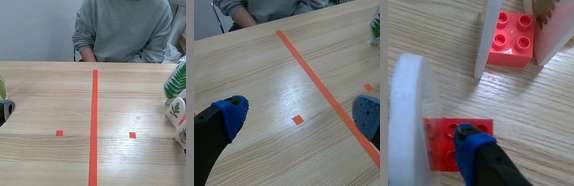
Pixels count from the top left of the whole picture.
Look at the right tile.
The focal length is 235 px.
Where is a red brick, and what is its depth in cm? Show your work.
Pixel: (512, 39)
Edge pixels: (508, 66), (515, 13)
Span in the image = √((515 − 508)² + (66 − 13)²) = 53 px
Actual span ≈ 3.7 cm
Depth = focal length × actual span / span in the image = 235 × 3.7 / 53 = 16.4 cm
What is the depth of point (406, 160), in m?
0.078
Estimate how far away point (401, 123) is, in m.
0.078
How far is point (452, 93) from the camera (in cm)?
17.5
